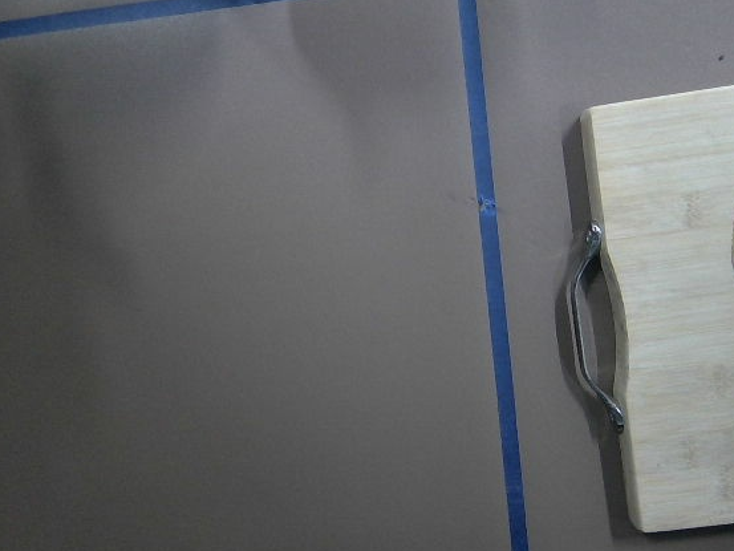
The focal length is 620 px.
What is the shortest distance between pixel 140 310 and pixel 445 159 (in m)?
0.193

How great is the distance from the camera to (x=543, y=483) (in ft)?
1.137

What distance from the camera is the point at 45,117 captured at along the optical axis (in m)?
0.353

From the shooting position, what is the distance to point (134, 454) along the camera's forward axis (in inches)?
14.01

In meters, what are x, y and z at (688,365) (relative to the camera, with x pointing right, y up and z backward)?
(0.170, -0.048, -0.325)

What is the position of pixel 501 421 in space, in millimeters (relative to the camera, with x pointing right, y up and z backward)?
(75, -82, -347)

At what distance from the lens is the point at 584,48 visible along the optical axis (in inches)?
13.27

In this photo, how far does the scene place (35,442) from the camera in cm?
35.8

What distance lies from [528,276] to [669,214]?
0.079 m

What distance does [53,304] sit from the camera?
35.5cm

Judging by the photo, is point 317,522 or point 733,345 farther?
point 317,522

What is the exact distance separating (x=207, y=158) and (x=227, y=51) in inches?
2.41

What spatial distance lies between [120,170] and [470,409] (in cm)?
24.0

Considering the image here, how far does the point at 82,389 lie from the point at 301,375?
0.127m

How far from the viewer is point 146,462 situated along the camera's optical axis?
0.356 meters

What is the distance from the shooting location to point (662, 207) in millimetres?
323

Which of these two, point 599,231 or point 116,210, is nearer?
point 599,231

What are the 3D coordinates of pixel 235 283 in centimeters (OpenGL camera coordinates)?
(-7.4, -0.5, -35.1)

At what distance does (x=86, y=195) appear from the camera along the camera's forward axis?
35.3 centimetres

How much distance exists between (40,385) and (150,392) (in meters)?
0.065

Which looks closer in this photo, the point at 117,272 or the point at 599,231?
the point at 599,231
